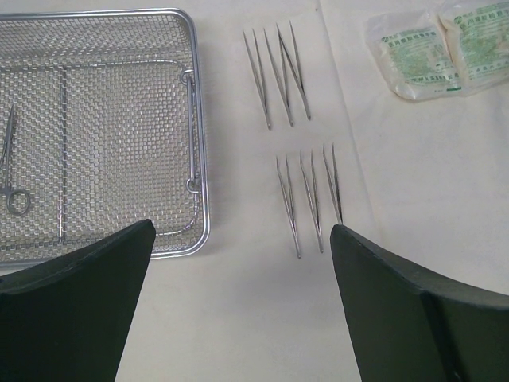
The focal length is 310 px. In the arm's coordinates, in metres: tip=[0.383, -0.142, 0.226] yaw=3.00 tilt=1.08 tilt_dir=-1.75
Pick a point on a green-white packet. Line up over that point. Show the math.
Green-white packet: pixel (406, 41)
Where the gripper would land: (236, 244)
Error right in the picture ≈ 0.202 m
Error up in the picture ≈ 0.248 m
Picture right, in the arm's axes = (cos(yaw), sin(yaw)) = (cos(3.00), sin(3.00)) = (-0.990, 0.141)
Picture up, in the arm's axes = (-sin(yaw), cos(yaw)) = (-0.141, -0.990)
Move = error right × picture right + error up × picture up = 0.202 × (-0.990, 0.141) + 0.248 × (-0.141, -0.990) = (-0.235, -0.217) m
New position = tip + move = (0.383, -0.142) + (-0.235, -0.217) = (0.148, -0.359) m
Length of the move = √((-0.235)² + (-0.217)²) = 0.320 m
Lined up before the move (within 0.02 m)? 0.320 ≥ 0.02, so no
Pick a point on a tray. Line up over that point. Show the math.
Tray: pixel (101, 85)
Where the gripper would land: (236, 244)
Error right in the picture ≈ -0.167 m
Error up in the picture ≈ 0.184 m
Picture right, in the arm's axes = (cos(yaw), sin(yaw)) = (cos(3.00), sin(3.00)) = (-0.990, 0.141)
Picture up, in the arm's axes = (-sin(yaw), cos(yaw)) = (-0.141, -0.990)
Move = error right × picture right + error up × picture up = -0.167 × (-0.990, 0.141) + 0.184 × (-0.141, -0.990) = (0.139, -0.206) m
New position = tip + move = (0.383, -0.142) + (0.139, -0.206) = (0.522, -0.348) m
Length of the move = √(0.139² + (-0.206)²) = 0.249 m
Lined up before the move (within 0.02 m)? 0.249 ≥ 0.02, so no
